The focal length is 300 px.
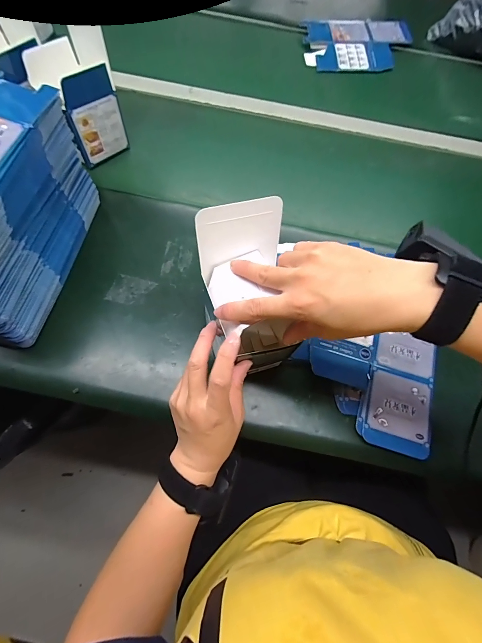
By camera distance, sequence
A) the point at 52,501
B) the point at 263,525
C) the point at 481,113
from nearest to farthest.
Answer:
the point at 263,525
the point at 481,113
the point at 52,501

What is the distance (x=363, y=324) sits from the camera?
21.1 centimetres

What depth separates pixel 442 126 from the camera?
739 millimetres

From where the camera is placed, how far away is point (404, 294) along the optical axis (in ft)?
0.64

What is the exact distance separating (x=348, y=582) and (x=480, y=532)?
1.08 meters

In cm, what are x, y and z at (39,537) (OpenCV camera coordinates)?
(-59.4, 63.5, 89.2)

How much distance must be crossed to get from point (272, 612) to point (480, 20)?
98.3cm

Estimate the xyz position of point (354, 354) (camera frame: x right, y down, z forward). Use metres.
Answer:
(0.146, 0.042, 0.389)

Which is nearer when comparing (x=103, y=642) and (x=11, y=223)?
(x=103, y=642)

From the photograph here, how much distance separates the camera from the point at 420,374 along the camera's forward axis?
1.279ft

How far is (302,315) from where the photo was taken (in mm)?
225

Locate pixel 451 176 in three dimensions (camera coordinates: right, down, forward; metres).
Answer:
(0.384, -0.264, 0.553)

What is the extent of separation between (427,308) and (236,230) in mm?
168

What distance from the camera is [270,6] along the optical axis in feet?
2.33

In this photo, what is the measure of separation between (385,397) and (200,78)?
692 millimetres

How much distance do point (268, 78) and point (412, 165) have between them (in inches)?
13.84

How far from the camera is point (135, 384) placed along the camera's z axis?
37.4cm

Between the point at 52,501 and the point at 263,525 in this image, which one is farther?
the point at 52,501

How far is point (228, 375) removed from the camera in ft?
0.84

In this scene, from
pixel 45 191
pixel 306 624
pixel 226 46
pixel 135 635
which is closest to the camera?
pixel 306 624

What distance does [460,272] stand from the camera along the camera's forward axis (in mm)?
190

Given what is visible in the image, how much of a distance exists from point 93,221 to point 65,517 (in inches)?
36.91

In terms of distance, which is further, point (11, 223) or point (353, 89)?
point (353, 89)
